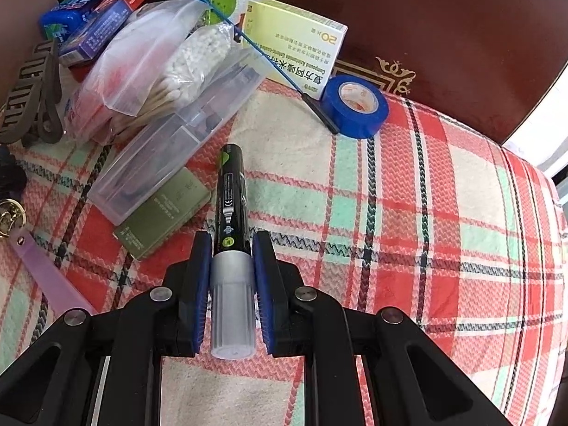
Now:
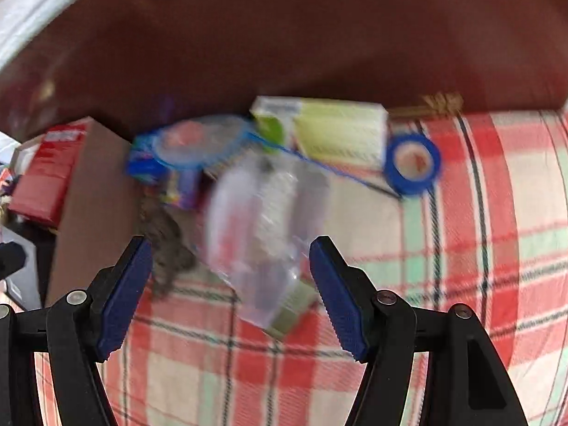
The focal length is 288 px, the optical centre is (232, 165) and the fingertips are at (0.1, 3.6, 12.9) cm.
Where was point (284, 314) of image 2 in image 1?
[154, 207]
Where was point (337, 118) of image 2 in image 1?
[295, 13]
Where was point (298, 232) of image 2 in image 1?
[210, 101]
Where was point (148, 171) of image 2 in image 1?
[64, 21]
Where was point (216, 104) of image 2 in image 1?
out of view
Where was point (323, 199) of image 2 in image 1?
[251, 85]
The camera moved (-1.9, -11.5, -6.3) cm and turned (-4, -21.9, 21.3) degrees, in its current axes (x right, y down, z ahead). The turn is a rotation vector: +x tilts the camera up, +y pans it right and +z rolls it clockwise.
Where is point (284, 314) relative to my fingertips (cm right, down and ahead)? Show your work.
Same point in image 1: (154, 207)
Lens distortion: too large to triangulate
Estimated depth: about 23.0 cm
Right of the camera: about 4.6 cm
Down from the camera: about 13.4 cm
From the fingertips = (right, down, depth) - fingertips = (4.6, 13.4, 23.0) - (0.1, 3.6, 12.9) = (4.5, 9.8, 10.1) cm
If I closed now, would that point be between the fingertips? no
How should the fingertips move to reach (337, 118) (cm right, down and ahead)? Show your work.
Same point in image 1: (295, 13)
Lens distortion: too large to triangulate
Estimated depth: about 22.7 cm
Right of the camera: about 8.8 cm
Down from the camera: about -3.9 cm
From the fingertips = (right, down, depth) - fingertips = (8.8, -3.9, 22.7) - (0.1, 3.6, 12.9) = (8.7, -7.5, 9.8) cm
If I closed now, would that point be between the fingertips? no
